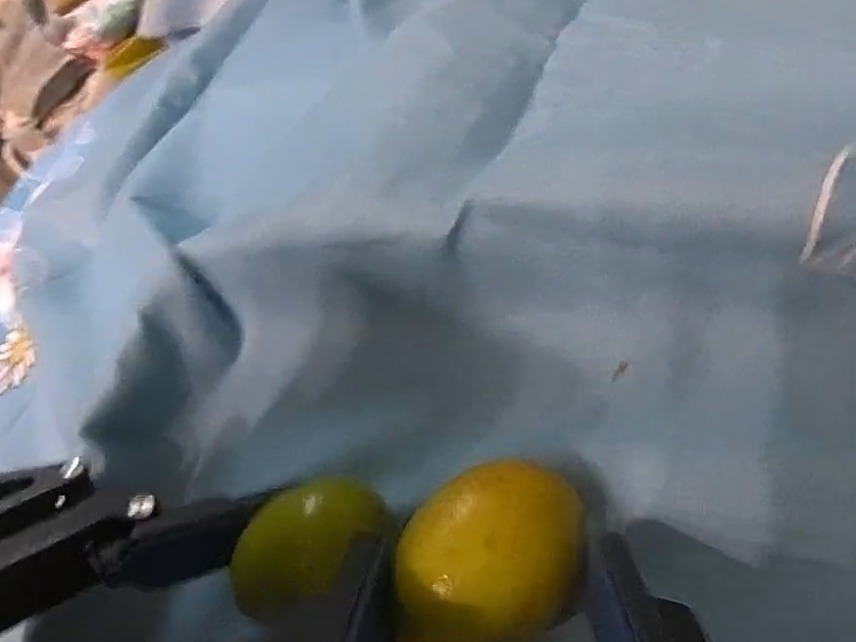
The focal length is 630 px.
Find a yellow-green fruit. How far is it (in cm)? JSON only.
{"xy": [288, 556], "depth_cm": 12.8}
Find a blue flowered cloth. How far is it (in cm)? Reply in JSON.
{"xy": [673, 133], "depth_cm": 14.8}
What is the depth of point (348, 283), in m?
0.172
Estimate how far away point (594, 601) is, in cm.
10.7
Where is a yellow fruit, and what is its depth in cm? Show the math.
Location: (486, 561)
Edges: (395, 563), (580, 563)
Apparent size = 580 - 395 = 185 px
Physical size ~ 3.4 cm
Distance = focal length * physical size / apparent size = 630 * 3.4 / 185 = 11.6 cm
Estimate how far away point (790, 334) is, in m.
0.128
